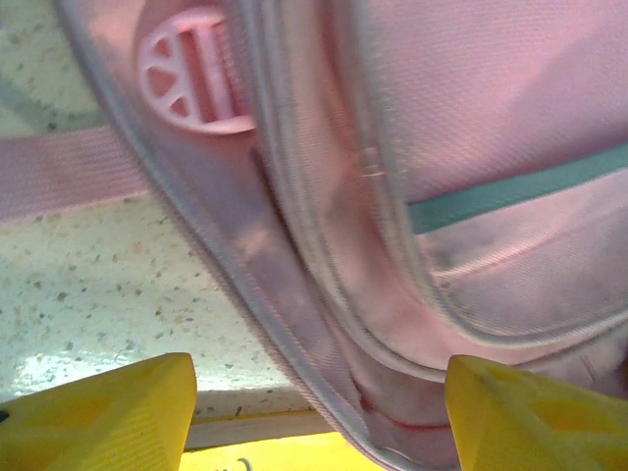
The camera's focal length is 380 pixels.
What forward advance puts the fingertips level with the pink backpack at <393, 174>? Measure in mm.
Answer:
33 mm.
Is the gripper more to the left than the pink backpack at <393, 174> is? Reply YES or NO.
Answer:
YES.
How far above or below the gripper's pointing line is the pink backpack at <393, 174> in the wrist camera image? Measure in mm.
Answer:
Up 40 mm.
